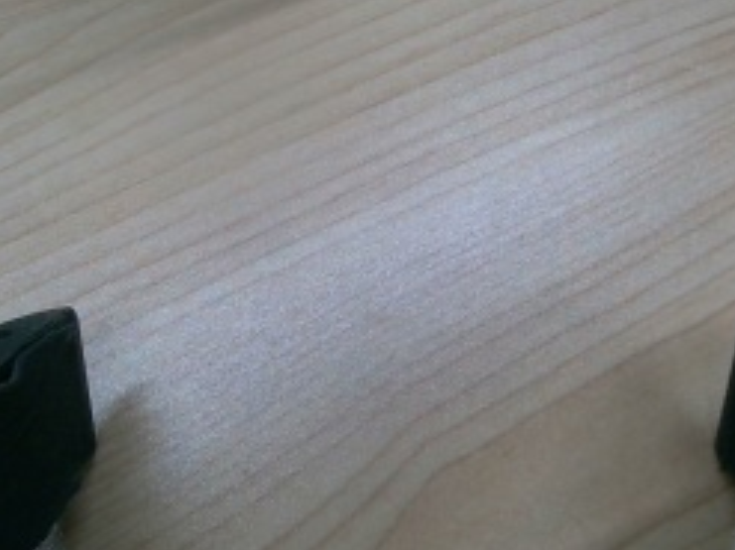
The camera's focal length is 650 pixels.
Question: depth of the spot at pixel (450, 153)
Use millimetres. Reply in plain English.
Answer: The spot at pixel (450, 153) lies at roughly 124 mm from the camera.

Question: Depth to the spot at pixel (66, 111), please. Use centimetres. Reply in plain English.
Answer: The distance between the lens and the spot at pixel (66, 111) is 12.5 cm.

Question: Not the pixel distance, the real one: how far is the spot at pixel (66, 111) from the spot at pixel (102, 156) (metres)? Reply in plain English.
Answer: The distance of the spot at pixel (66, 111) from the spot at pixel (102, 156) is about 0.014 m.

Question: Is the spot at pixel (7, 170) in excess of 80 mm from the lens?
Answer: yes

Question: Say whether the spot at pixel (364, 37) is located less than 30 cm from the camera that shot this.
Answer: yes

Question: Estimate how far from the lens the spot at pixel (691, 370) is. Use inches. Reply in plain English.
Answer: The spot at pixel (691, 370) has a depth from the camera of 4.2 in.

